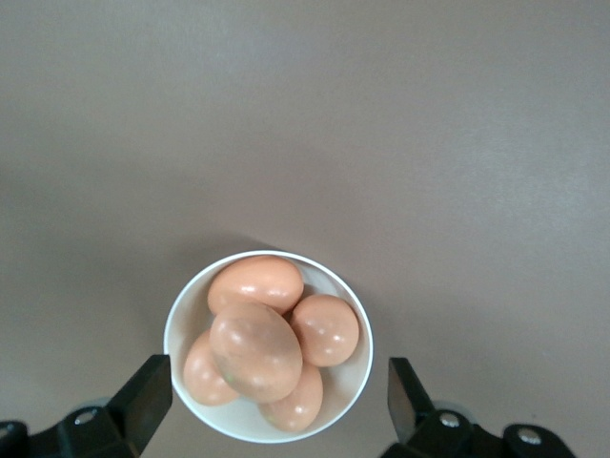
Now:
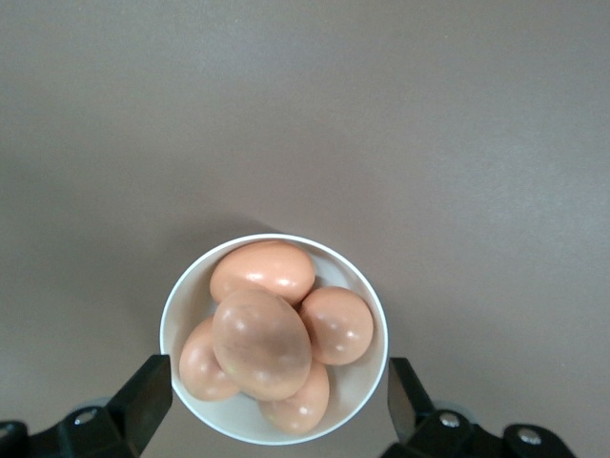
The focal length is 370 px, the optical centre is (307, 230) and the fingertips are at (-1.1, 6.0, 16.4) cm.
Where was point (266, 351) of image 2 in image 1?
[259, 359]
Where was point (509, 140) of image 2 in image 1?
[478, 148]
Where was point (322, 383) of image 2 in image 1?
[315, 383]
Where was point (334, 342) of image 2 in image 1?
[322, 345]
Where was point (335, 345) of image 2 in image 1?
[324, 349]
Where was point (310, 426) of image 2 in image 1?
[306, 423]
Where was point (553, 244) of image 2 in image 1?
[526, 242]
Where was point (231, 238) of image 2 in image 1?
[225, 254]
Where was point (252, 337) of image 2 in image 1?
[245, 346]
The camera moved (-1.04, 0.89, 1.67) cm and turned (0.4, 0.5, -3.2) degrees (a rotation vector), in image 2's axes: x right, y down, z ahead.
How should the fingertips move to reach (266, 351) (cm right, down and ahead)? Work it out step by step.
Match in image 1: (259, 359)
Lens distortion: small
With the camera's turn undone = (259, 359) rotated by (-0.4, -0.5, 3.2) degrees = (248, 359)
Disparity in x = 248 - 266 = -18 px
Pixels from centre = 248 - 307 = -59 px
Depth = (focal length · move right - pixels from centre · move ahead) / disparity = (370 · (-1.04) - (-59) · 1.67) / (-18) = (-384.8 - (-98.53)) / (-18) = -286.27 / (-18) = 15.9 cm
Right of the camera = (x - centre x) · depth / focal length = (266 - 307) · 15.9 / 370 = -1.8 cm
Down from the camera = (y - centre y) · depth / focal length = (351 - 230) · 15.9 / 370 = 5.2 cm
Offset = (right, down, depth) - fingertips = (-1.8, 5.2, 15.9) - (-1.1, 6.0, 16.4) = (-0.7, -0.8, -0.5) cm
Would closing now pinch that exact spot? yes
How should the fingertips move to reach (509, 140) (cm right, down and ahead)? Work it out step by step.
Match in image 1: (478, 148)
Lens distortion: small
With the camera's turn undone = (478, 148) rotated by (-0.4, -0.5, 3.2) degrees = (478, 161)
Disparity in x = 478 - 509 = -31 px
Pixels from centre = 478 - 307 = 171 px
Depth = (focal length · move right - pixels from centre · move ahead) / disparity = (370 · (-1.04) - 171 · 1.67) / (-31) = (-384.8 - 285.57) / (-31) = -670.37 / (-31) = 21.6 cm
Right of the camera = (x - centre x) · depth / focal length = (509 - 307) · 21.6 / 370 = 11.8 cm
Down from the camera = (y - centre y) · depth / focal length = (140 - 230) · 21.6 / 370 = -5.3 cm
Offset = (right, down, depth) - fingertips = (11.8, -5.3, 21.6) - (-1.1, 6.0, 16.4) = (12.9, -11.3, 5.2) cm
Would closing now pinch that exact spot? no
